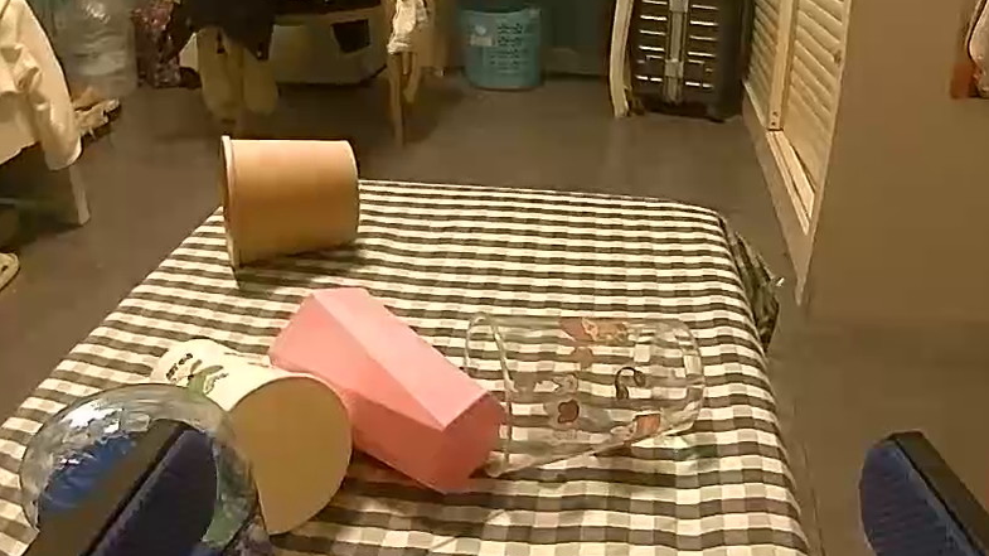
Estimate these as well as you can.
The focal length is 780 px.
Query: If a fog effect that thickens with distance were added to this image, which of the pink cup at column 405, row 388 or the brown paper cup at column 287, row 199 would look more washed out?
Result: the brown paper cup
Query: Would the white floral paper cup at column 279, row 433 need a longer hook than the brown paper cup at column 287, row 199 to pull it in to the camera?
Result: no
